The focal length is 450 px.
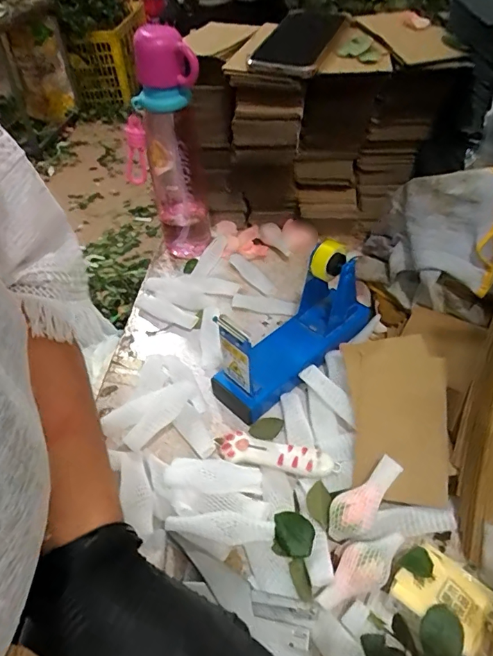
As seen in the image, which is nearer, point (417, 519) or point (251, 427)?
point (417, 519)

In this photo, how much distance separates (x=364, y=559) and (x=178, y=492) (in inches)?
6.33

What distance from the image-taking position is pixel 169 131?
56.2cm

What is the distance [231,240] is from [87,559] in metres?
0.548

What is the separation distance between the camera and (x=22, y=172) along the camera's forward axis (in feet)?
0.884

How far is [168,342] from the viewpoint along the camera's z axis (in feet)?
1.881

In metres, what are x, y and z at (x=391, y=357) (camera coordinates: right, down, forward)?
(0.145, 0.029, 0.452)

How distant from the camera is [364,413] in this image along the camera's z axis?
1.484ft

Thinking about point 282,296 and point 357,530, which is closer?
point 357,530

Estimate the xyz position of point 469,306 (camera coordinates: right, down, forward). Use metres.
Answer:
(0.258, -0.024, 0.524)

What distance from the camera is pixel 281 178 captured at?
0.644 meters

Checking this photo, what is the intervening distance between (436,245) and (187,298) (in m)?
0.310

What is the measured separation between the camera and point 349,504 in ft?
1.226

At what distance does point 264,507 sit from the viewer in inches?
15.36

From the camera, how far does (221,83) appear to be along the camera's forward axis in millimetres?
557

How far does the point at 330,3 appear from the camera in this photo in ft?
3.740

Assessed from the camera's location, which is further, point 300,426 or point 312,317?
point 312,317

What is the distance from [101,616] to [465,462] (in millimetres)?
310

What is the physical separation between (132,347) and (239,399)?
0.177 meters

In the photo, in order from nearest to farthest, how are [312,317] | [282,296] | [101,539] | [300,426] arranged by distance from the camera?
[101,539]
[300,426]
[312,317]
[282,296]

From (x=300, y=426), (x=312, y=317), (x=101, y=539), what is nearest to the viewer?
(x=101, y=539)

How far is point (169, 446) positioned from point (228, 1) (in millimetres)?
1268

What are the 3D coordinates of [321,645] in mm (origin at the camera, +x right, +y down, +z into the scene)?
(55, 232, 331)
